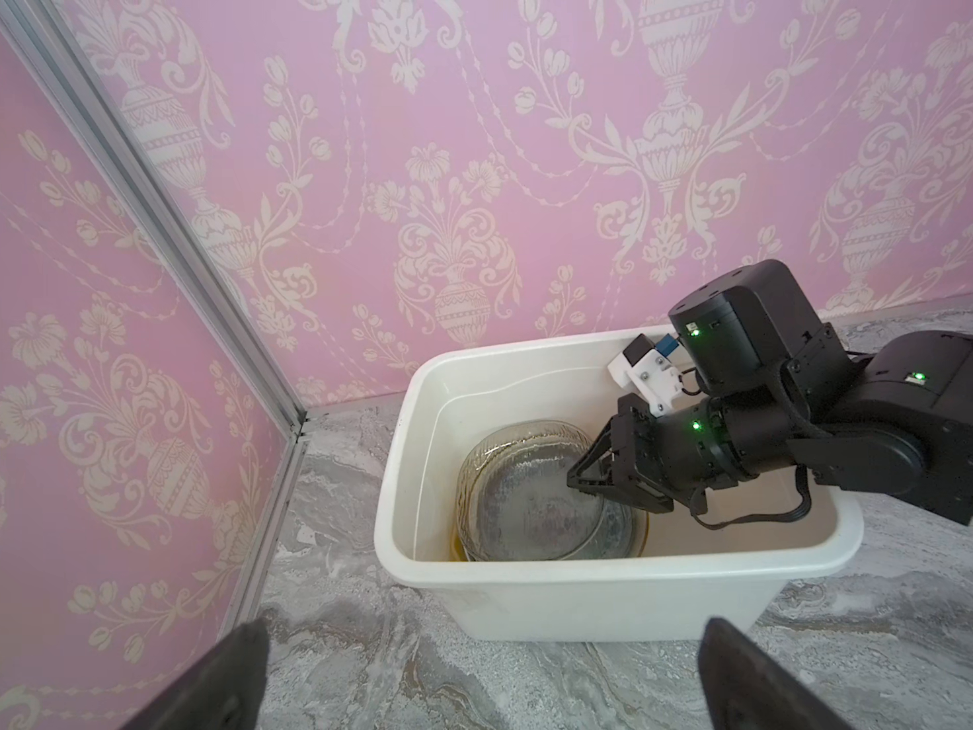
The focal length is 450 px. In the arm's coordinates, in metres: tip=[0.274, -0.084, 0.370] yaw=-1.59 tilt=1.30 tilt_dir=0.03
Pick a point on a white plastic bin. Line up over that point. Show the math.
White plastic bin: pixel (700, 574)
Going straight down, the gripper lands: below the picture
Gap right in the picture: about 0.108 m
Gap up in the picture: about 0.093 m
Picture right, in the arm's axes = (cos(yaw), sin(yaw)) = (cos(-1.59), sin(-1.59)) = (-0.019, -1.000)
Picture up, in the arm's axes = (-sin(yaw), cos(yaw)) = (1.000, -0.019)
Move = gap right * picture right + gap up * picture up = 0.108 * (-0.019, -1.000) + 0.093 * (1.000, -0.019) = (0.091, -0.110) m
Target = tip + move = (0.274, -0.084) + (0.091, -0.110) = (0.365, -0.194) m
Length of the move = sqrt(0.091^2 + (-0.110)^2) = 0.143 m
Lined up before the move (within 0.02 m)? 0.143 >= 0.02, so no
